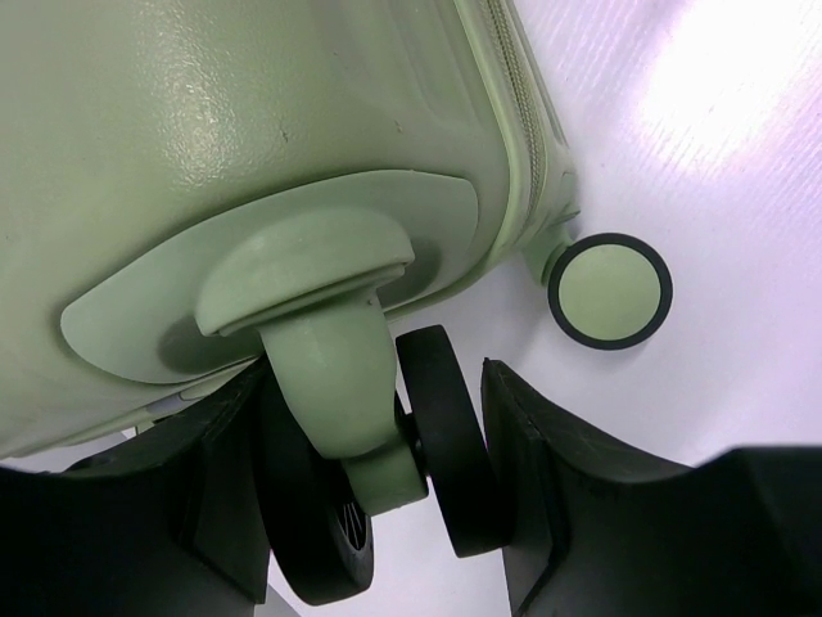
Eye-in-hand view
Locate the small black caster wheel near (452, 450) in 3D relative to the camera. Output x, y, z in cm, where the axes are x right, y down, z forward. (0.8, 3.0, 10.6)
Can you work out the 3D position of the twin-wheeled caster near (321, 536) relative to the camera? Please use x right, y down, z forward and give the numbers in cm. (-1.9, 4.7, 10.3)
